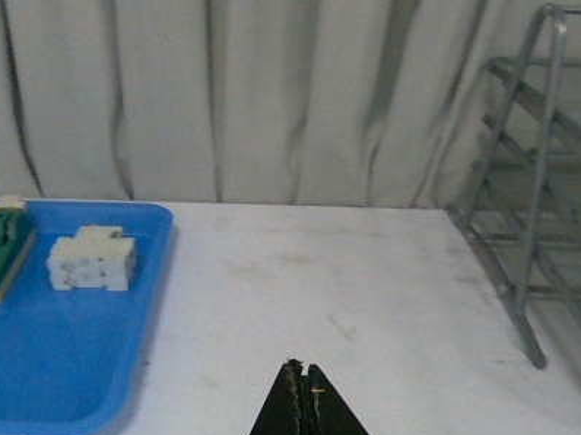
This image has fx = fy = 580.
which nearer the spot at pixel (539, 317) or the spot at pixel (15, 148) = spot at pixel (539, 317)
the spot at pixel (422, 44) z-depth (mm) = 617
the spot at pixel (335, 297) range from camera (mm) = 575
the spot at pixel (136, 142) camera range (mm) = 660
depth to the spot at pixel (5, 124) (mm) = 647
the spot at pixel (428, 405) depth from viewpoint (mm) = 461
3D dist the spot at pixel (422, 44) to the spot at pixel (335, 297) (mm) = 274
